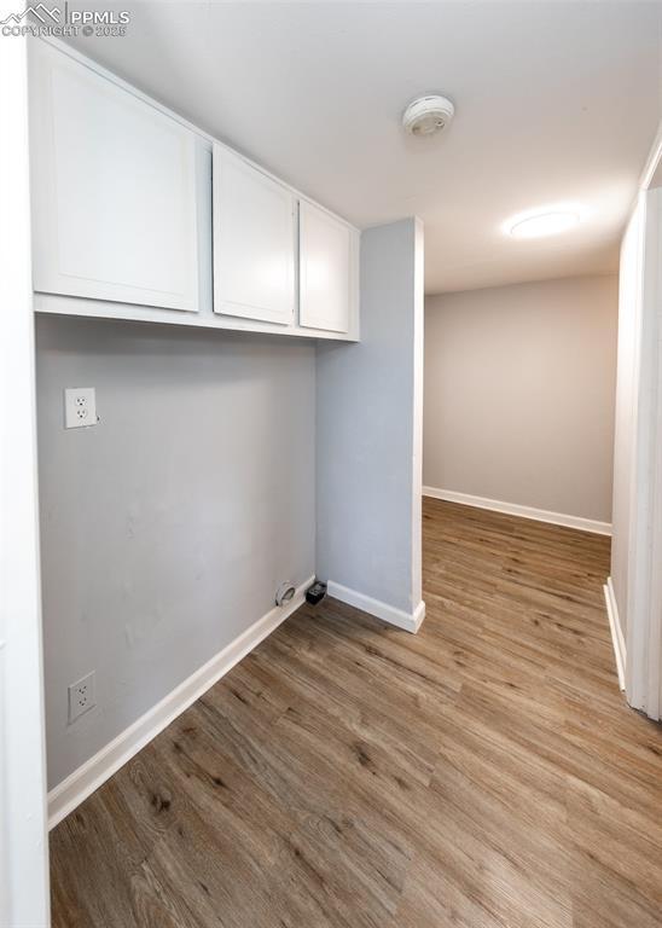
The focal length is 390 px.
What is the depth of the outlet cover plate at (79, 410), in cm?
127.6
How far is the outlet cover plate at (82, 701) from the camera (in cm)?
136.2
